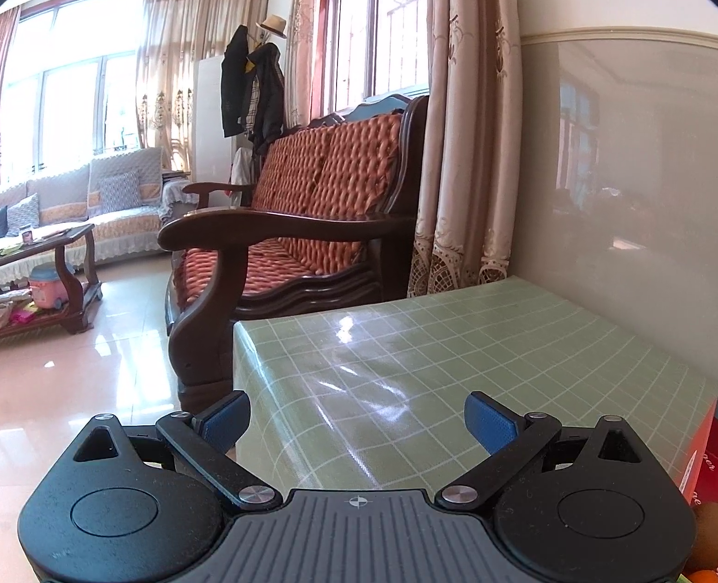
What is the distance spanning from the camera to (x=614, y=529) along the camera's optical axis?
0.038 m

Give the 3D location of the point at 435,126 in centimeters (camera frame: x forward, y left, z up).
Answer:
(64.2, -15.5, 34.0)

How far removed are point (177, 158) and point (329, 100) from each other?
1.966m

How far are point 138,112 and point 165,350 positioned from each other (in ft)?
9.376

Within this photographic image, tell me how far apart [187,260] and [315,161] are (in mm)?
608

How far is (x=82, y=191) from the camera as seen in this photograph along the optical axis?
2.195 meters

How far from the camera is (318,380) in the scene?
314mm

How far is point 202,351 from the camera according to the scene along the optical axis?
0.672 meters

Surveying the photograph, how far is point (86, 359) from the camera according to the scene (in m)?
1.021

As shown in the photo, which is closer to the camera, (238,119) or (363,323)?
(363,323)

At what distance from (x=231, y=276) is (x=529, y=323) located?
543mm

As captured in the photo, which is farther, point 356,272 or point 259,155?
point 259,155

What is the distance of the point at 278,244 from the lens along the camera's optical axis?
1476 mm

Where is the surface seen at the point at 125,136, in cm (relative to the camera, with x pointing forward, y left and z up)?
(260.6, 229.4, 158.0)

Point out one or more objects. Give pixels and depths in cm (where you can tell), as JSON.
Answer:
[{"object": "wooden armchair", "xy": [290, 233], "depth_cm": 67.5}, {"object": "kiwi", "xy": [713, 529]}, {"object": "orange", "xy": [706, 582]}]

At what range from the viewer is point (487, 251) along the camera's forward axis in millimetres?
687

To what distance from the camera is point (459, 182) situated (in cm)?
64.4

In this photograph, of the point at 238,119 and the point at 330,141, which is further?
the point at 238,119
